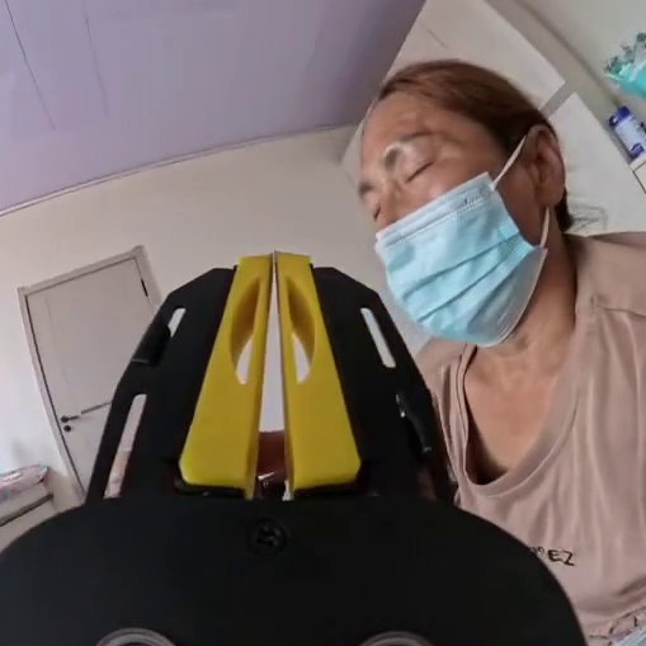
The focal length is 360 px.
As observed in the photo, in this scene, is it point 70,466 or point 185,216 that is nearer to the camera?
point 70,466

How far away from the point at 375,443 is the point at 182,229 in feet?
10.510

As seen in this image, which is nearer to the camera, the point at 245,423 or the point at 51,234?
the point at 245,423

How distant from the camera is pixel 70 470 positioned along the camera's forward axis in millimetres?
2194

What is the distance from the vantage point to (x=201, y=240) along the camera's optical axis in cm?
292.6

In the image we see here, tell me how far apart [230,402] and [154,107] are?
10.006 ft

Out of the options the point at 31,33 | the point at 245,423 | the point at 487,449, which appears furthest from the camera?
the point at 31,33

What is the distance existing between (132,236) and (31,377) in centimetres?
149.0

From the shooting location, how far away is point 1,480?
170.7 centimetres

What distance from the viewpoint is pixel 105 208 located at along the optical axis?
2732mm

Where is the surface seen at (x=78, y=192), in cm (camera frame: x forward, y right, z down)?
(267.5, -228.8, -116.4)

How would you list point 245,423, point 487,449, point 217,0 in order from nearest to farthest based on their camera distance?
point 245,423 < point 487,449 < point 217,0

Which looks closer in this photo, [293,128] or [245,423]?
[245,423]

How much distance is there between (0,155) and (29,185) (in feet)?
1.670

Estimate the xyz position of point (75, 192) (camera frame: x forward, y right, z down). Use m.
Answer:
(2.671, -2.317, -1.166)

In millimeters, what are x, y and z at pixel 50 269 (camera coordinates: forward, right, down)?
(2465, -2325, -380)

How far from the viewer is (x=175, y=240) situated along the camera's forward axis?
9.395ft

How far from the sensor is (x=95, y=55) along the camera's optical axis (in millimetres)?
1554

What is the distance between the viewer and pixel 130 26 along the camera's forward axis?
1.482m

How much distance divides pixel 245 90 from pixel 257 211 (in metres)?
1.095

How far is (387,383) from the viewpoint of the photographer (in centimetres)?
8.5

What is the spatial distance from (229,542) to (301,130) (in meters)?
3.950

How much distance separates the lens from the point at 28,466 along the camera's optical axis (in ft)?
6.836
